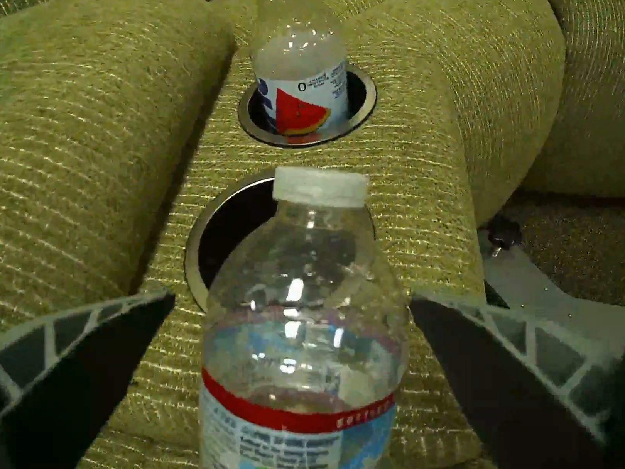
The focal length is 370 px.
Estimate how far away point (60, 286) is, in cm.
15.8
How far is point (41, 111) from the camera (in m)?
0.19
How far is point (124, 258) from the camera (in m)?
0.19
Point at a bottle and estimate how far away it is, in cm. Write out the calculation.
Position in the image: (306, 320)
Endpoints: (202, 371), (400, 379)
Span in the image = sqrt((400 - 202)^2 + (379 - 371)^2) = 198 px
Real span: about 5.0 cm
Depth = focal length * real span / span in the image = 370 * 5.0 / 198 = 9.3 cm
